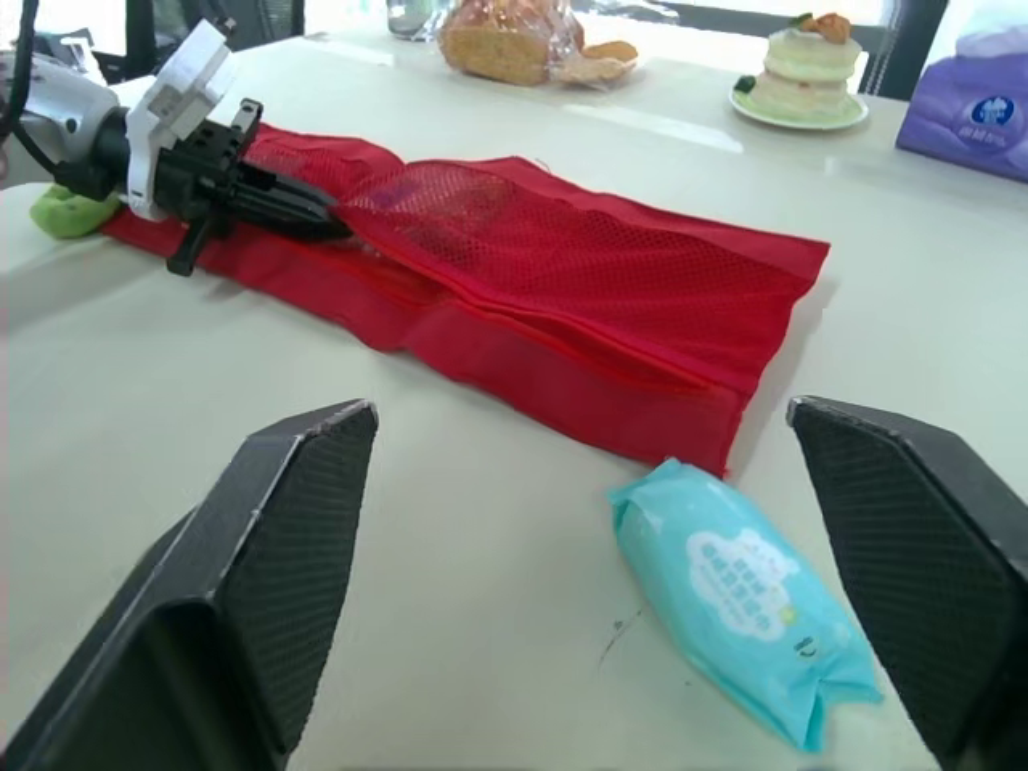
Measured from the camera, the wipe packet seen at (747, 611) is 7.6 inches away.
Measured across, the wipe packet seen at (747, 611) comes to 2.0 inches.
